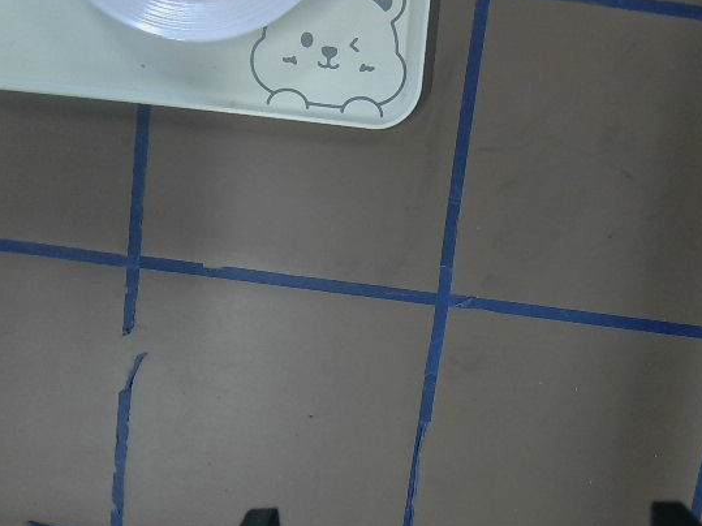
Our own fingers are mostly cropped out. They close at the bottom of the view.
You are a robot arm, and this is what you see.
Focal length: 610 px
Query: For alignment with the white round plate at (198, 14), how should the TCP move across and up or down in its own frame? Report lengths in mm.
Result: Left: 174 mm and up: 236 mm
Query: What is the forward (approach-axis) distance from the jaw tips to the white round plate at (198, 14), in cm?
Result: 31.4 cm
